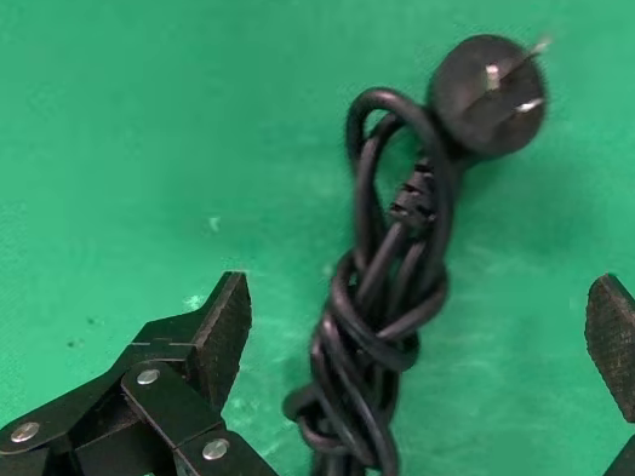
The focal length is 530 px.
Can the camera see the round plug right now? yes
